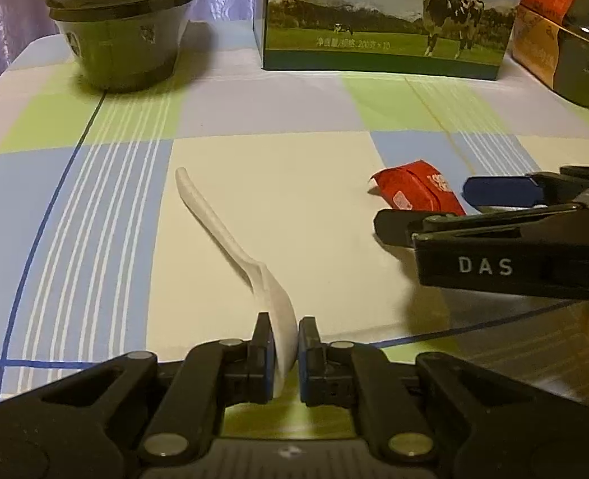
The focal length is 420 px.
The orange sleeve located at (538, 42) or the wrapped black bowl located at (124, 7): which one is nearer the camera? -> the wrapped black bowl
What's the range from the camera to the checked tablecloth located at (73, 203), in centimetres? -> Estimated at 22.7 centimetres.
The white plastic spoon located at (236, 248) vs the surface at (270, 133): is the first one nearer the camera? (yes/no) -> yes
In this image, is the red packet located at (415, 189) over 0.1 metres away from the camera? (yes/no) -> yes
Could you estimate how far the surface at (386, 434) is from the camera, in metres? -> Its depth is about 0.064 metres.
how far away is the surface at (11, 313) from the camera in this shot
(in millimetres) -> 171 millimetres from the camera.
